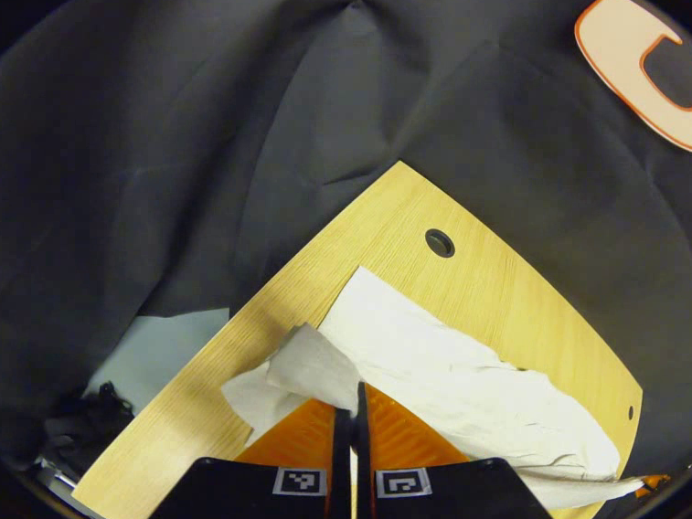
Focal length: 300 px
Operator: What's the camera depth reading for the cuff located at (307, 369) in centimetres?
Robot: 14.2
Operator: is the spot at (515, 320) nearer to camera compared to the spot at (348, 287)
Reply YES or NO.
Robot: NO.
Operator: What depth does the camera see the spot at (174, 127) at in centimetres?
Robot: 34.8
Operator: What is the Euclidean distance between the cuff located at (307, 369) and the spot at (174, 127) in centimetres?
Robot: 43.3
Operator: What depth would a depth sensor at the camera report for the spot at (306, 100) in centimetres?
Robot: 39.6
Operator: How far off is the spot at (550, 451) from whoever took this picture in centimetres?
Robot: 27.5
